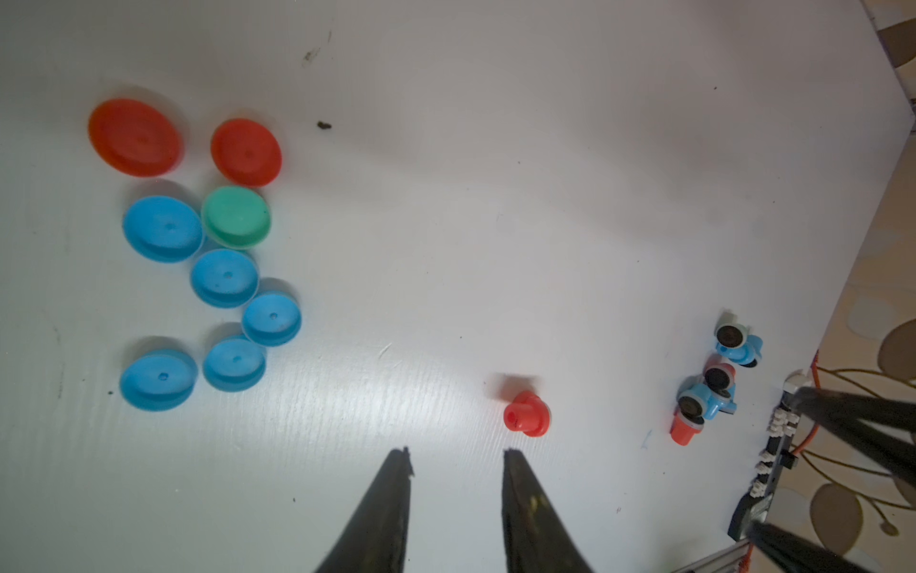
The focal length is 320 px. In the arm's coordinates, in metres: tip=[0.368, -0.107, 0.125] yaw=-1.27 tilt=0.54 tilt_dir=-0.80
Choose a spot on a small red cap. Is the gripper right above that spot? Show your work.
Small red cap: at (246, 153)
Going straight down, the gripper lands at: (370, 335)
Error right in the image ~ -0.049 m
Error up in the image ~ 0.091 m
Image right, in the arm's axes = (cos(yaw), sin(yaw)) = (cos(-1.27), sin(-1.27)) = (0.296, -0.955)
Image up, in the arm's axes = (-sin(yaw), cos(yaw)) = (0.955, 0.296)
Move = error right * image right + error up * image up = -0.049 * (0.296, -0.955) + 0.091 * (0.955, 0.296) = (0.072, 0.074) m
Goal = tip + move = (0.368, -0.107) + (0.072, 0.074) = (0.440, -0.033) m
Length of the move = sqrt(0.072**2 + 0.074**2) = 0.103 m
Lined up (within 0.02 m)? 0.103 >= 0.02, so no
